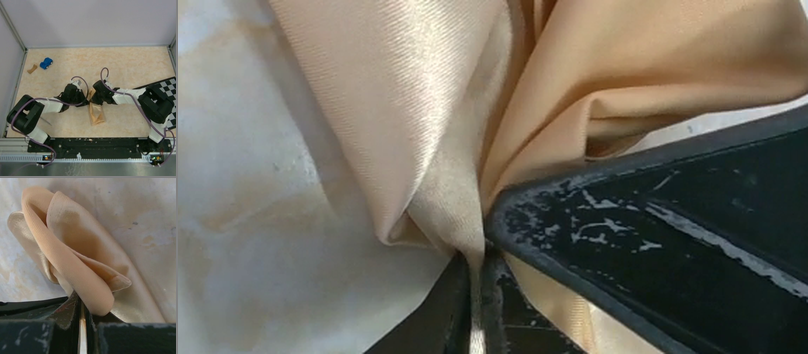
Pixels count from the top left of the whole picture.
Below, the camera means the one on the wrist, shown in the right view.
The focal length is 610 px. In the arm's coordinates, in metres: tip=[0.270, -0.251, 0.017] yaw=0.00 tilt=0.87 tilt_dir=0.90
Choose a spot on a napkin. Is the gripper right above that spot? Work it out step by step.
Napkin: at (434, 9)
Going straight down, the gripper lands at: (462, 263)
Offset right in the image ~ -0.020 m
Offset up in the image ~ 0.060 m
Image right, in the arm's axes = (cos(yaw), sin(yaw)) = (cos(0.00), sin(0.00)) = (1.000, 0.000)
Image up, in the arm's axes = (-sin(yaw), cos(yaw)) = (0.000, 1.000)
Move = offset right * image right + offset up * image up = -0.020 * (1.000, 0.000) + 0.060 * (0.000, 1.000) = (-0.020, 0.060) m
New position = tip + move = (0.270, -0.251) + (-0.020, 0.060) = (0.250, -0.191) m
Length of the move = sqrt((-0.020)**2 + 0.060**2) = 0.063 m
Lined up (within 0.02 m)? 0.063 >= 0.02, so no
